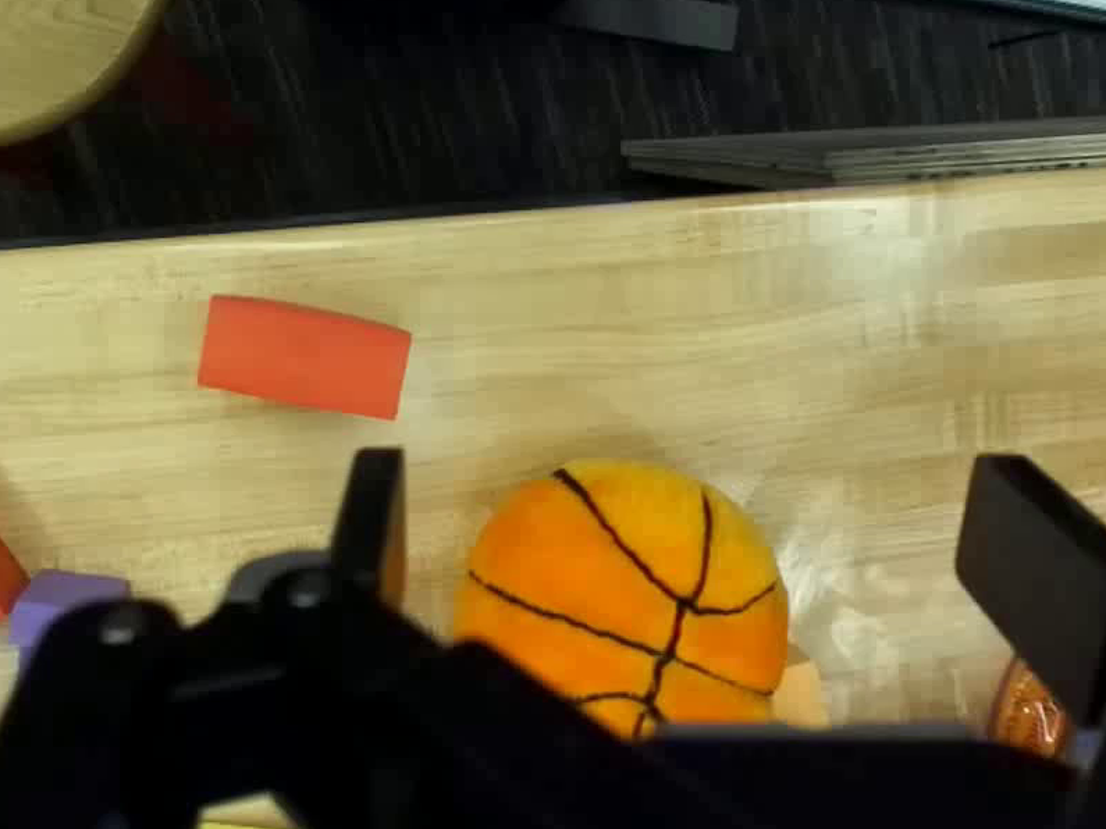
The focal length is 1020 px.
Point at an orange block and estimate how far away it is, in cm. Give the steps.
Location: (291, 353)
Opposite edges: (205, 337), (403, 376)
Apparent size = √((403 − 205)² + (376 − 337)²) = 202 px
True size ≈ 8.2 cm
Distance = focal length × true size / apparent size = 1020 × 8.2 / 202 = 41.4 cm
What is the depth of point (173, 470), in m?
0.45
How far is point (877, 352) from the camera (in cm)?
48.5
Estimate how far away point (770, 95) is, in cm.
144.1
